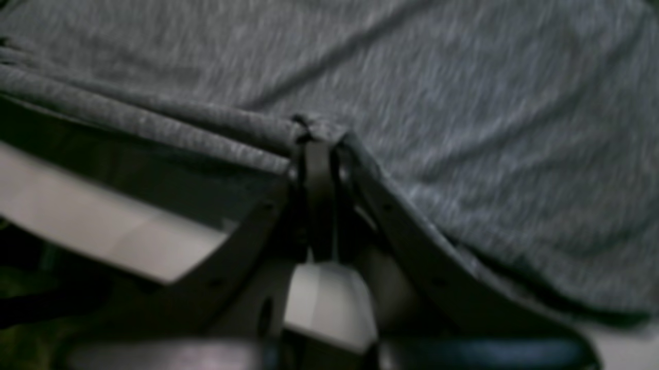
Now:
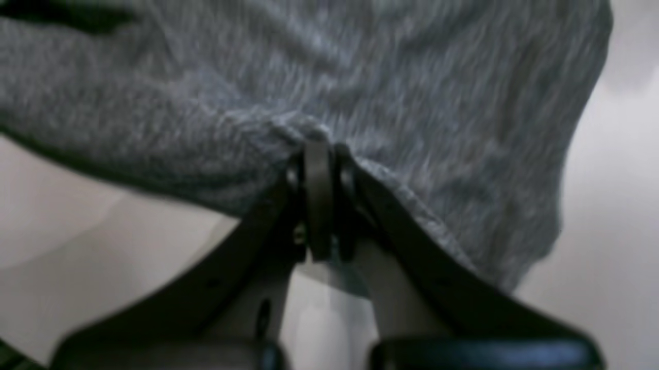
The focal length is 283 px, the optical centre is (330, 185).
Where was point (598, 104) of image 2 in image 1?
out of view
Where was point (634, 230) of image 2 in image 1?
out of view
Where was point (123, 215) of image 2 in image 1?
hidden
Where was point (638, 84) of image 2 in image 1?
out of view
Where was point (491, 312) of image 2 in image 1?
on the gripper
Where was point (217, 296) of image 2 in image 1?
on the gripper
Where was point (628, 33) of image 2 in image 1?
out of view
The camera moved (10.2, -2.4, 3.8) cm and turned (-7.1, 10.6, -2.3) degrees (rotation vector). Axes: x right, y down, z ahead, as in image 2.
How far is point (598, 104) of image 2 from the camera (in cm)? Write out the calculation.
Match in image 1: out of view, so can't triangulate
Depth by eye ≈ 16.9 cm
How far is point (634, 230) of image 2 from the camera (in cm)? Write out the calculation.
Match in image 1: out of view, so can't triangulate
Depth by eye ≈ 17.3 cm
